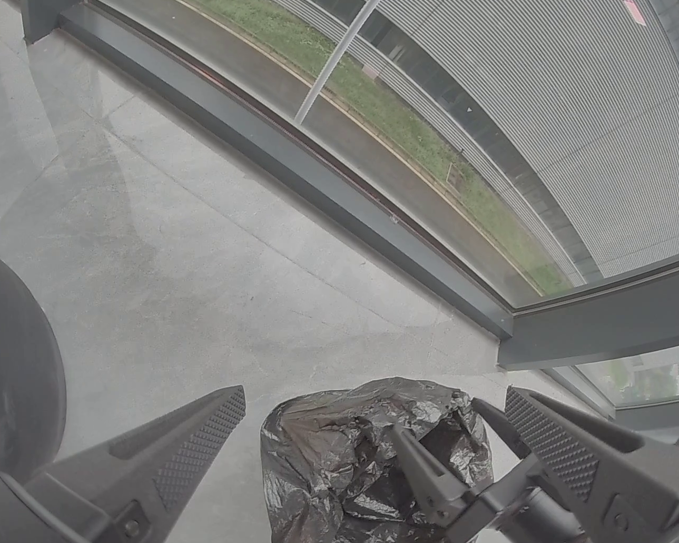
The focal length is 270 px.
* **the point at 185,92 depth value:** 16.2in
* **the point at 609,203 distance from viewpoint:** 13.5in
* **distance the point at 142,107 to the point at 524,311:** 40.6in
